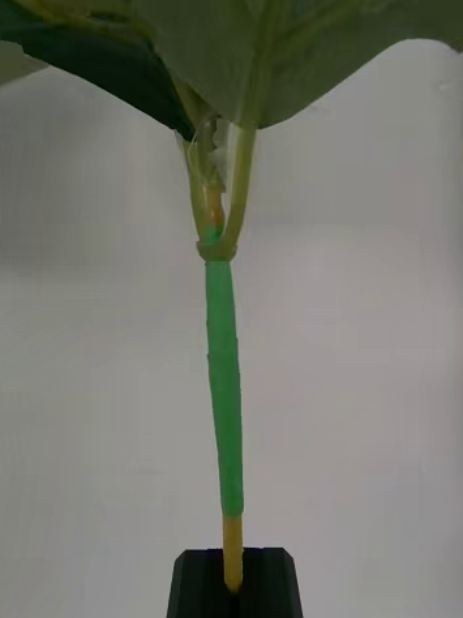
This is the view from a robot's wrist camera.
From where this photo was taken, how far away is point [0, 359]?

251mm

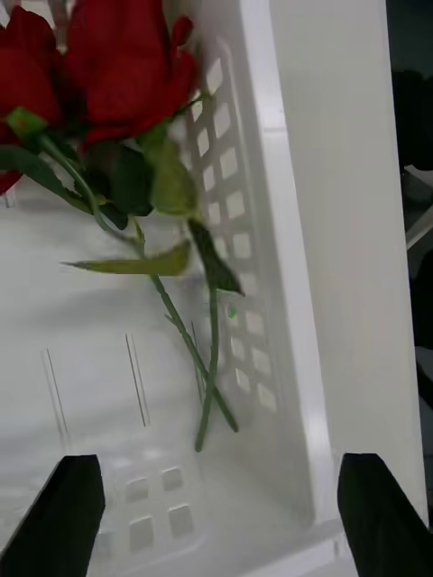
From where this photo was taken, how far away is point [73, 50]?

188mm

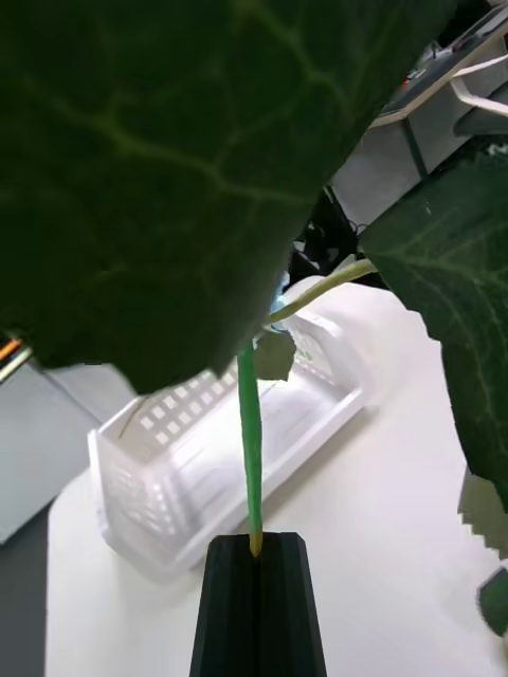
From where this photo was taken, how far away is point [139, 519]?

543mm

